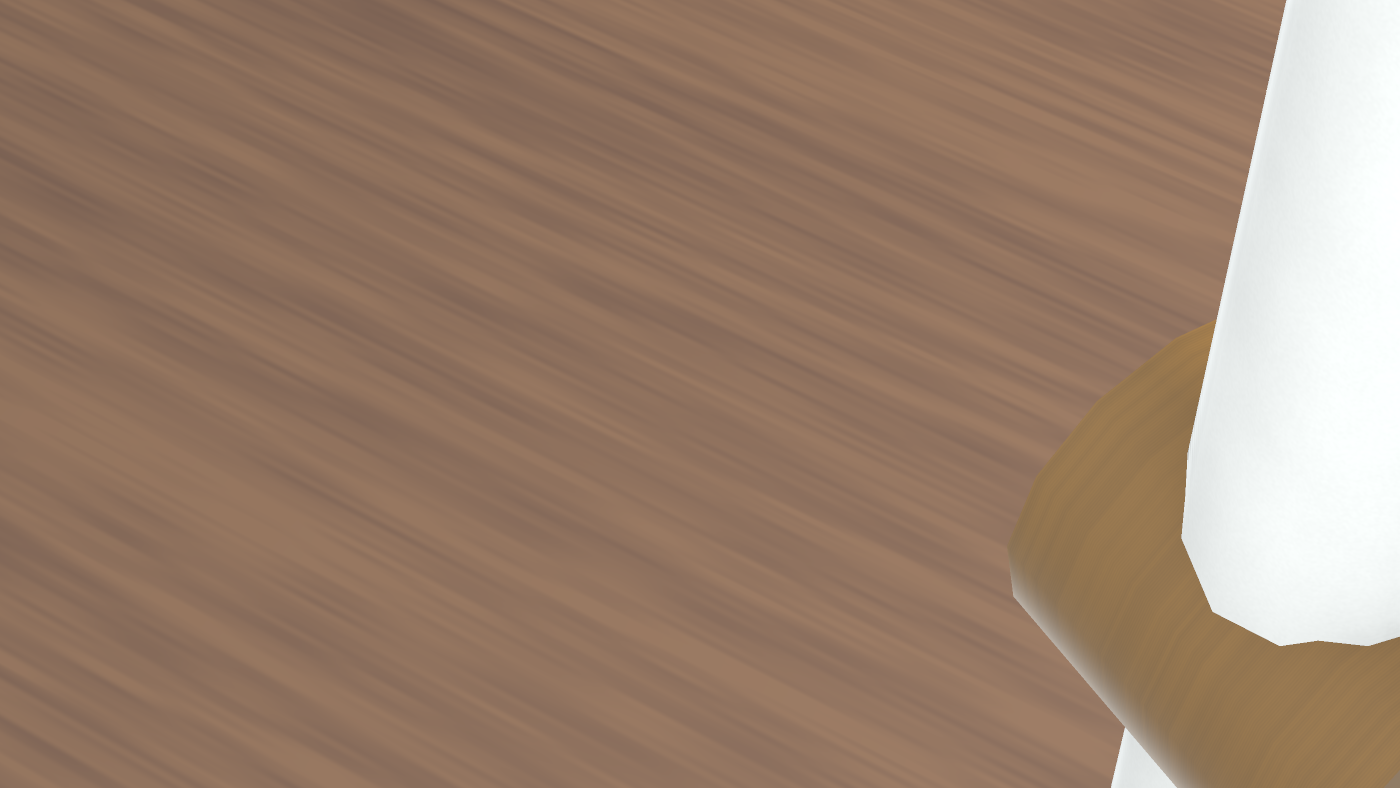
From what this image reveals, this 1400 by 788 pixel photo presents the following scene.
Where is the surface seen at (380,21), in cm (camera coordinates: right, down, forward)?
(-8.8, -10.3, 85.4)

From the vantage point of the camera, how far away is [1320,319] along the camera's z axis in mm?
441

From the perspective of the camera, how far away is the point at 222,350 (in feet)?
2.531

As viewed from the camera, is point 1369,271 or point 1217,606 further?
point 1217,606

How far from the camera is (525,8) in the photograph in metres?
0.859

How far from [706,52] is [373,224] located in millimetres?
111

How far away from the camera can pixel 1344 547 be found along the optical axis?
1.539 feet

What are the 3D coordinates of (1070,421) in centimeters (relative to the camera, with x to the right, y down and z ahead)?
(9.2, 0.7, 76.5)

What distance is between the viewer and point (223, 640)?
0.712m

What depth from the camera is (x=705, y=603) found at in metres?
0.724

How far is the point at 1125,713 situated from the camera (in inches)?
20.73

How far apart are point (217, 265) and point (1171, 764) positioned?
1.154 ft

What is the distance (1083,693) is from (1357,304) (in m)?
0.289

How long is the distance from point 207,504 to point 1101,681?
281mm

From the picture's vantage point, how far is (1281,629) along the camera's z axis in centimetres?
48.8

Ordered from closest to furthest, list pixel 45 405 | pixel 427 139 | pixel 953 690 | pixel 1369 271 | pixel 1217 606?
pixel 1369 271 < pixel 1217 606 < pixel 953 690 < pixel 45 405 < pixel 427 139

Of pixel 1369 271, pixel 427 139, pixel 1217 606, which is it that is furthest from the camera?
pixel 427 139

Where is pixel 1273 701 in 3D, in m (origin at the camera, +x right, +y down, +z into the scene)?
(0.091, 0.049, 0.491)

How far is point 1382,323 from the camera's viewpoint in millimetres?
433
